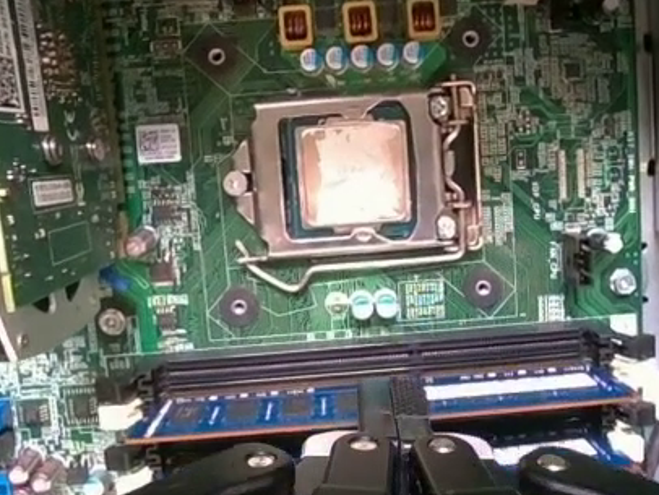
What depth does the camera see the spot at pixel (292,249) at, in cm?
Roughly 19.1 cm from the viewpoint.
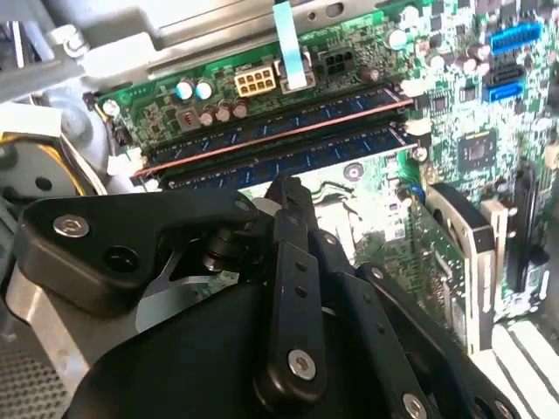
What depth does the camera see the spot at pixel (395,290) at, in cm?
Roughly 10.8 cm from the viewpoint.
